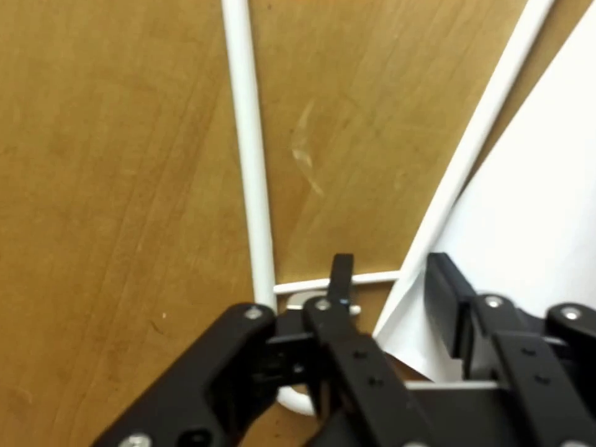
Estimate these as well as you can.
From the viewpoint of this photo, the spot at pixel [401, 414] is 8 cm away.
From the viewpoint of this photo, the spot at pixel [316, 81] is 15 cm away.
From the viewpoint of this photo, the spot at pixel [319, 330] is 12 cm away.
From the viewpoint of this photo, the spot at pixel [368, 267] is 17 cm away.
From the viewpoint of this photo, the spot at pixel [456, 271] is 15 cm away.
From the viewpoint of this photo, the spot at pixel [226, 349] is 11 cm away.
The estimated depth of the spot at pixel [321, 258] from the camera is 17 cm.
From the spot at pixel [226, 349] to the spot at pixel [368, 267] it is 8 cm.
